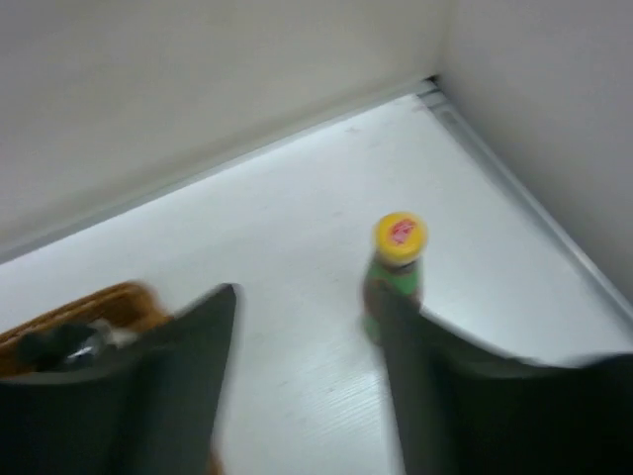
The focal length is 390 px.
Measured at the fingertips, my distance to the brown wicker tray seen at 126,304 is 32.9 centimetres.
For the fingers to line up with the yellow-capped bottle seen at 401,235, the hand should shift 5.8 centimetres right.
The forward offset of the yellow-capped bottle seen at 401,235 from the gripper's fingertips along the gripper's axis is 8.1 centimetres.
